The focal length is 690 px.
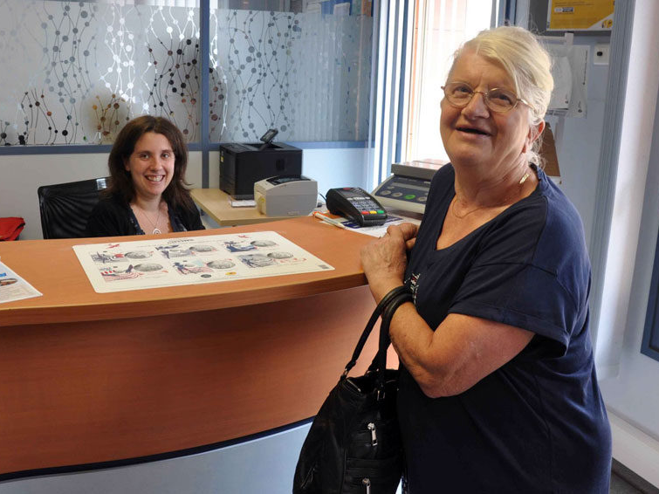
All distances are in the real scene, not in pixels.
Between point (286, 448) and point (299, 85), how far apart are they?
3.51m

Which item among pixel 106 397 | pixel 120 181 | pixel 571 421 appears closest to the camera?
pixel 571 421

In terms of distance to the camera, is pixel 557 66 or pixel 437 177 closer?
pixel 437 177

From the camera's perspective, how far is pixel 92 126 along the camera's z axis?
174 inches

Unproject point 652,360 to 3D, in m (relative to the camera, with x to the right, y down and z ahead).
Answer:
(1.32, 0.47, 2.87)

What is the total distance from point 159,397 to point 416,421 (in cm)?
65

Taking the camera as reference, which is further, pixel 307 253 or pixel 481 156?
pixel 307 253

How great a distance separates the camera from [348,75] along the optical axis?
16.7 feet

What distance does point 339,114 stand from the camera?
16.9 feet

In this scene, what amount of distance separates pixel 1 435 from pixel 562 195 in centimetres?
129

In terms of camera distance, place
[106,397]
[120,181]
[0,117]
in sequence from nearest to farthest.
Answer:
[106,397], [120,181], [0,117]

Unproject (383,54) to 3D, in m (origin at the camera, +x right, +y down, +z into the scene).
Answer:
(0.37, -1.32, 4.75)

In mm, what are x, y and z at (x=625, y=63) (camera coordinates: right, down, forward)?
(1121, -697, 2658)

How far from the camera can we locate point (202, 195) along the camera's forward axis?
14.6ft

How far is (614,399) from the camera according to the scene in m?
3.05

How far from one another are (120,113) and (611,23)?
3030 mm

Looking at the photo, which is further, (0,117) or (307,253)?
(0,117)

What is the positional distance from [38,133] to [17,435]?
324 centimetres

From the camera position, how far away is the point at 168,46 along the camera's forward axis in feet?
14.8

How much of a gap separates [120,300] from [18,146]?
3369 millimetres

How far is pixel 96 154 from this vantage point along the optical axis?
447 cm

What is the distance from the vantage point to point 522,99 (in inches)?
49.5

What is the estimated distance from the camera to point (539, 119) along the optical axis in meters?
1.32
